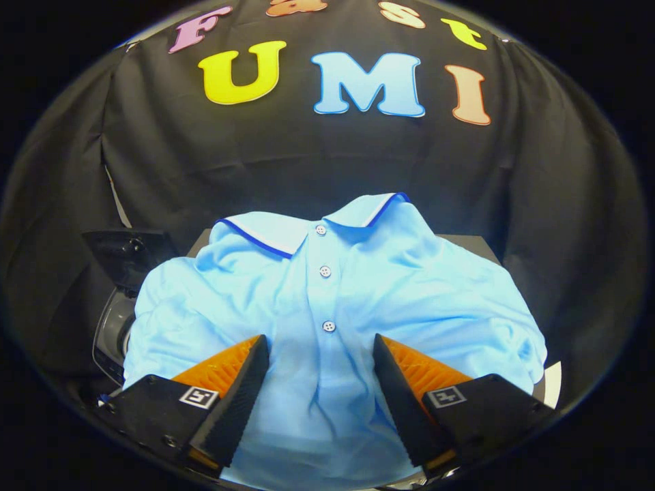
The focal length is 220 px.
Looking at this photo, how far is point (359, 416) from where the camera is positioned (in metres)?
0.089

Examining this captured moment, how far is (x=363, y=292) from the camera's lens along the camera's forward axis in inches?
6.52

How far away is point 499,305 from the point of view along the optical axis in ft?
0.461

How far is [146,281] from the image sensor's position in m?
0.164

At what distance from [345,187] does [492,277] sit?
675 millimetres

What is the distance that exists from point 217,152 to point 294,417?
2.855 feet

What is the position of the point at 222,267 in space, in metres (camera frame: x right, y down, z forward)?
(-0.092, 0.021, 0.179)

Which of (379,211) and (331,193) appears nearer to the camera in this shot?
(379,211)

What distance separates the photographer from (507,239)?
686 mm

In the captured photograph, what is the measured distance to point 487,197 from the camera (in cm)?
71.3

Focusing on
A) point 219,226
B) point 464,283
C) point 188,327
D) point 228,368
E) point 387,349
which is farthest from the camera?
point 219,226

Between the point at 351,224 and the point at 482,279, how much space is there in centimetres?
13.8

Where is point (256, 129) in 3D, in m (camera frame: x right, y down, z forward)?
(-0.243, -0.464, 0.652)

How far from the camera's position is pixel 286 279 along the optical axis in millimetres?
175

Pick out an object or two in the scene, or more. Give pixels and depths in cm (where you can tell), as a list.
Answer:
- dark grey machine [114,320]
- light blue polo shirt [334,301]: 15.9 cm

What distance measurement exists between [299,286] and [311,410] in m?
0.104

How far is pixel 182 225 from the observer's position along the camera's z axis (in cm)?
82.8

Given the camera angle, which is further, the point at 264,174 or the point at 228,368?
the point at 264,174
